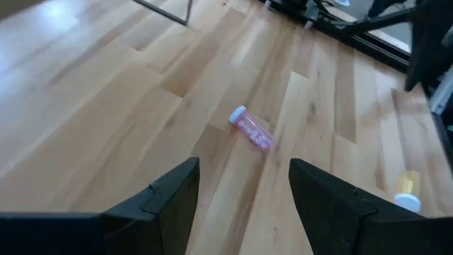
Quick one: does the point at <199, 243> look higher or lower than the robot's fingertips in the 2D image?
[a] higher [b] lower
[b]

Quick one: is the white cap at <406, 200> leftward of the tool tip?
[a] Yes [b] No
[b]

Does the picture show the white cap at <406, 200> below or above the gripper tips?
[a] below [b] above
[a]

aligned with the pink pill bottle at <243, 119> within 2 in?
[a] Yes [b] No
[a]

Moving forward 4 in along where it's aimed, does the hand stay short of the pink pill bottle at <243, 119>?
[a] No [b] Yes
[b]

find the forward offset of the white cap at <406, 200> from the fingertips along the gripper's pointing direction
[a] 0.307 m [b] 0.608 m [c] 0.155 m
[c]

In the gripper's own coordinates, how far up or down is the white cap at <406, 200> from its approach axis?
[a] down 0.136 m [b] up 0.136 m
[a]

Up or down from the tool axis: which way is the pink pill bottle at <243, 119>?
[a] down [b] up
[a]

